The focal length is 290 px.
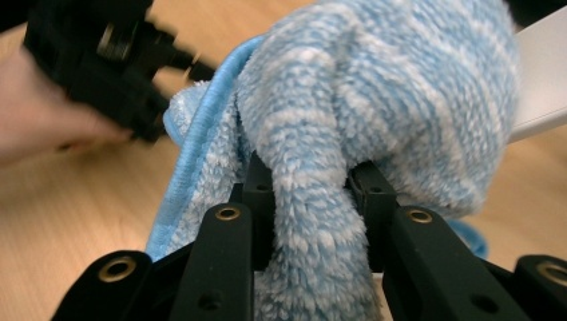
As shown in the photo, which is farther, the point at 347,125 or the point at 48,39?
the point at 48,39

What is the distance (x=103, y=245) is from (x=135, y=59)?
14.1 cm

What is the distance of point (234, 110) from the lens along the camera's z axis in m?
0.101

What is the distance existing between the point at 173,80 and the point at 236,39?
8.9 cm

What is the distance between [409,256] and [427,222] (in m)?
0.012

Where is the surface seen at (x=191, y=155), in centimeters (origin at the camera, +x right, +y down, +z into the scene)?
(-3.1, -0.2, 9.8)

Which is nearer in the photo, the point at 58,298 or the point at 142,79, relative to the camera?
the point at 142,79

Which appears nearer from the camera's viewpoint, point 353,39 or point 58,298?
point 353,39

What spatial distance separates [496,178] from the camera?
241 millimetres

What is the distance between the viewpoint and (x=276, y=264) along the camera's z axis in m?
0.073

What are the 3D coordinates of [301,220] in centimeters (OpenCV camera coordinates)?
(0.4, 1.4, 7.0)

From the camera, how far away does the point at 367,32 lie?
3.35 inches

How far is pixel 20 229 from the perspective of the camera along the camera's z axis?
0.229 m

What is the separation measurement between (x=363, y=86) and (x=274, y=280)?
56mm

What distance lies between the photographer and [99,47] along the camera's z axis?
0.543 ft

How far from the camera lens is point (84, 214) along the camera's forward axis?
9.22 inches

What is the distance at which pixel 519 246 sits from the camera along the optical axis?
214 mm

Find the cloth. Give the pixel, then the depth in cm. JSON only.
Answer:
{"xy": [373, 86], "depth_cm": 7.9}
